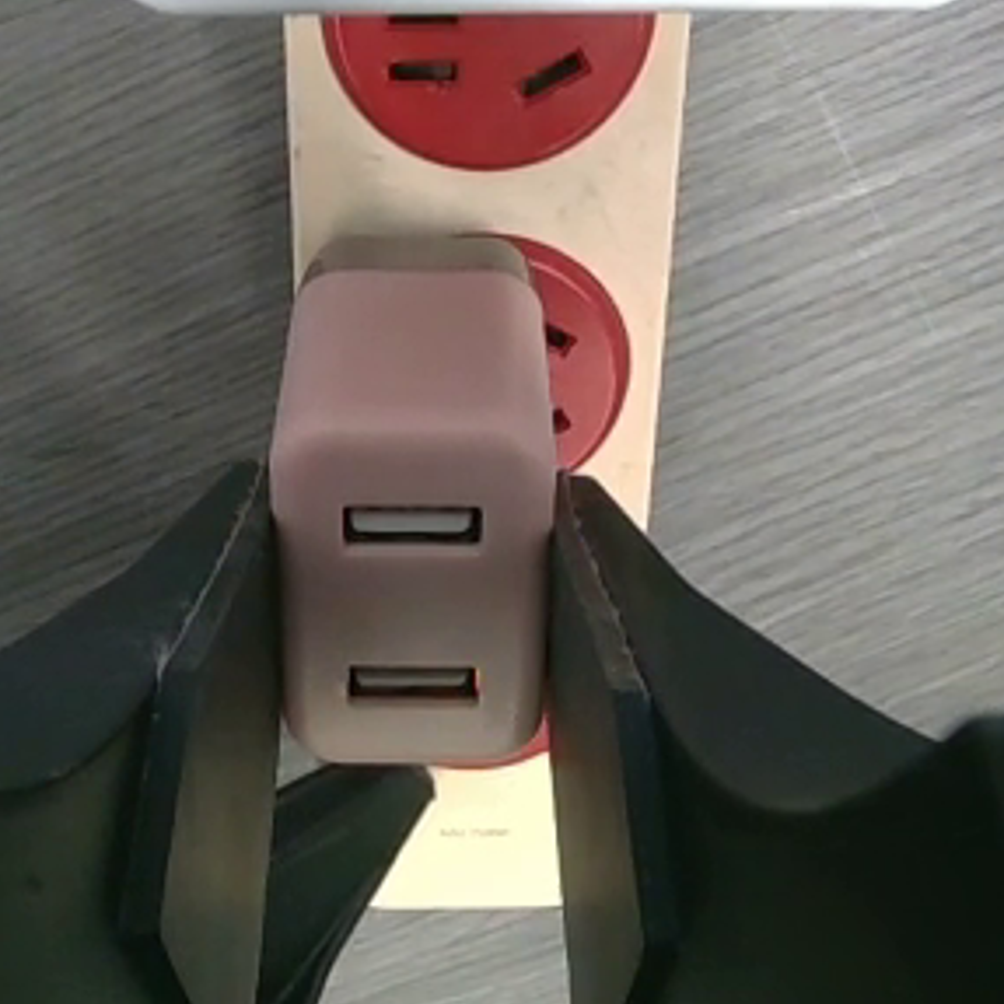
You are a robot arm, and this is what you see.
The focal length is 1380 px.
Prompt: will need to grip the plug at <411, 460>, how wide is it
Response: 1.0 inches

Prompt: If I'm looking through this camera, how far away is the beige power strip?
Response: 6.4 inches

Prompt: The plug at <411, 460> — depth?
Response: 4.8 inches

